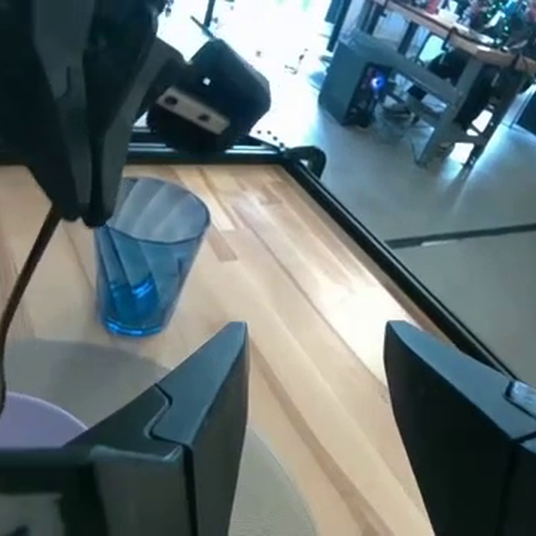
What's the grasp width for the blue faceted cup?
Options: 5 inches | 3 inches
3 inches
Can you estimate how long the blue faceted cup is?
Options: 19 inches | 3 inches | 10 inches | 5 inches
5 inches
